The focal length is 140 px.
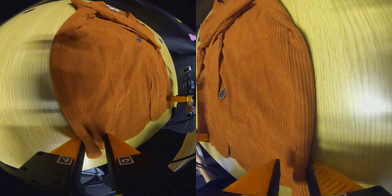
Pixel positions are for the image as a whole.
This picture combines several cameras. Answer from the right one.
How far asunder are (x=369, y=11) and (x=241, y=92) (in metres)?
0.207

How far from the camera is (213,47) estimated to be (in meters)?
0.310

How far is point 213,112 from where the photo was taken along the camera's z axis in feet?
1.018

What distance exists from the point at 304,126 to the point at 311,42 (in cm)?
10.0

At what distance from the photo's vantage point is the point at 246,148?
0.654 ft

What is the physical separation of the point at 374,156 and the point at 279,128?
10.6 centimetres

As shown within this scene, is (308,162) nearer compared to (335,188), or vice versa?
(335,188)

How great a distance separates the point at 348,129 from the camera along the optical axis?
0.387ft

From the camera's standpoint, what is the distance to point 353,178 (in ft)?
0.364

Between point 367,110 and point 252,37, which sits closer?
point 367,110

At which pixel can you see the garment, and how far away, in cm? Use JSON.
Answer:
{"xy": [257, 89], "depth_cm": 18.1}

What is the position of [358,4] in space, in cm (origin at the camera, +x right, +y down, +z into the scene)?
(6.4, -10.5, 9.9)

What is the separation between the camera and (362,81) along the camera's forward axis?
108 millimetres

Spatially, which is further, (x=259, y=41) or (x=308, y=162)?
(x=259, y=41)

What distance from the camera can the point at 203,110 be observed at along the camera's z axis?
38.0 centimetres

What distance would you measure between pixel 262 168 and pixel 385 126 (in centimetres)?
12.1

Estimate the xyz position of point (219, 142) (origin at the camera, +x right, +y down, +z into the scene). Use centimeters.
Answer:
(-18.2, 12.5, 29.3)

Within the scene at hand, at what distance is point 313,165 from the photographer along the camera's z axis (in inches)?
4.93
